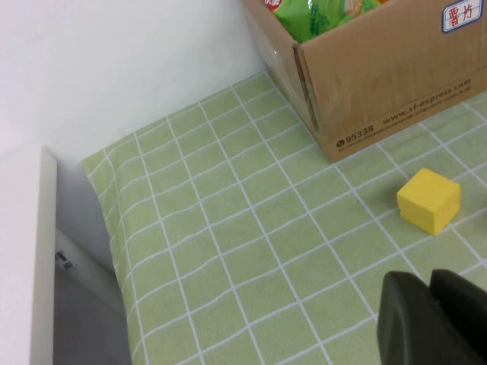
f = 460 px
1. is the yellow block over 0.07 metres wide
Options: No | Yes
No
